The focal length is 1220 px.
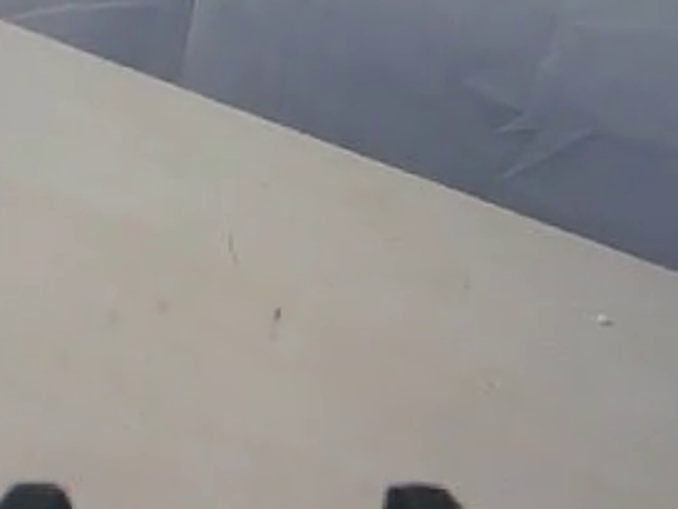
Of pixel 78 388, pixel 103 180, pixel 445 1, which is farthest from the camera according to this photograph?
pixel 445 1

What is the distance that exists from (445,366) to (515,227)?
0.16 meters

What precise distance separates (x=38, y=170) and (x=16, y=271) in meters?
0.09

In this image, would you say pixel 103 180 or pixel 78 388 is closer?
pixel 78 388

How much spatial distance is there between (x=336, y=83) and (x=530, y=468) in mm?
396

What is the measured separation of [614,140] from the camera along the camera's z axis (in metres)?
0.86

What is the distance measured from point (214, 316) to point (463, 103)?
34.3cm

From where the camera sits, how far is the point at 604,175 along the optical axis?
873 millimetres

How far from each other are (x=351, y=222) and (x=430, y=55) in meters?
0.21

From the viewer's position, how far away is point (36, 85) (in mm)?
723

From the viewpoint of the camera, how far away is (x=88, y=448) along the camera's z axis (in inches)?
19.68

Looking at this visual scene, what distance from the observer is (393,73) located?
87.2 cm

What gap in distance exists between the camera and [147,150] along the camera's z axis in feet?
2.29

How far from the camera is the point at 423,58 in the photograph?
861 mm

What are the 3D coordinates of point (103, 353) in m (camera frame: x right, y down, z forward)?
(-0.107, 0.045, 0.548)

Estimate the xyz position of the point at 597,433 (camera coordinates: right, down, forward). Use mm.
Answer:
(124, 86, 607)

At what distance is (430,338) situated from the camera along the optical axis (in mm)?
630

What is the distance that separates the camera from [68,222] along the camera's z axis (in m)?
0.62

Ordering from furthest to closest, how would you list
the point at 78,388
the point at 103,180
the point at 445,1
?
1. the point at 445,1
2. the point at 103,180
3. the point at 78,388

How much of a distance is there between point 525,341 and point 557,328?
1.05 inches

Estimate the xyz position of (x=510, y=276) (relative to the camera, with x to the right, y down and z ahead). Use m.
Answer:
(0.096, 0.013, 0.700)

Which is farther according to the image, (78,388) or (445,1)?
(445,1)
